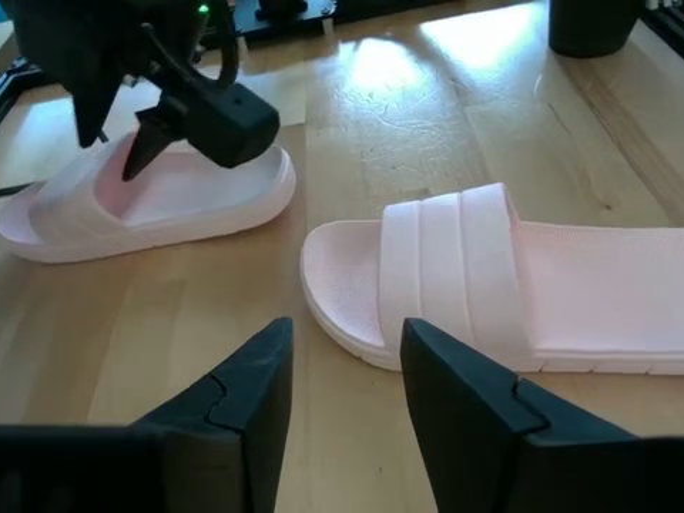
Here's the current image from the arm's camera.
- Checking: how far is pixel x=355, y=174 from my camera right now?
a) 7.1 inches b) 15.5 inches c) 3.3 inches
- b) 15.5 inches
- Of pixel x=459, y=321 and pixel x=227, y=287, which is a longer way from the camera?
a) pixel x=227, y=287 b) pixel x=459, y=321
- a) pixel x=227, y=287
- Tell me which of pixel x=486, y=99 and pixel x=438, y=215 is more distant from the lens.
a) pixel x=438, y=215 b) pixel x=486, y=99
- b) pixel x=486, y=99
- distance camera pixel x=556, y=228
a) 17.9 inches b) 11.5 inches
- b) 11.5 inches
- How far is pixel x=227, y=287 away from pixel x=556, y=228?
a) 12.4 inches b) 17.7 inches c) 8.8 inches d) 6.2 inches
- c) 8.8 inches
